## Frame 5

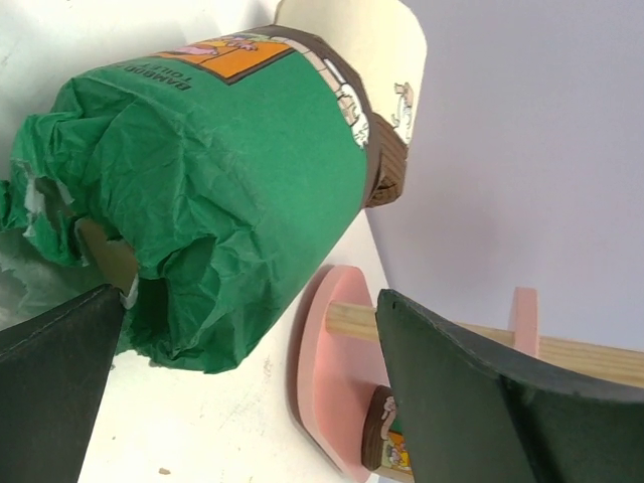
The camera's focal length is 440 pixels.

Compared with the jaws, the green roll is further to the left in the image.
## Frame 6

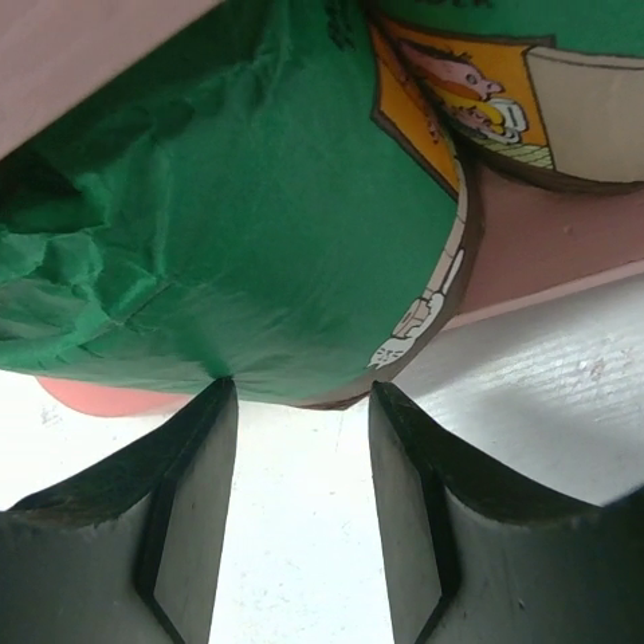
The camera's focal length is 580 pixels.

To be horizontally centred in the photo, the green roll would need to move right.
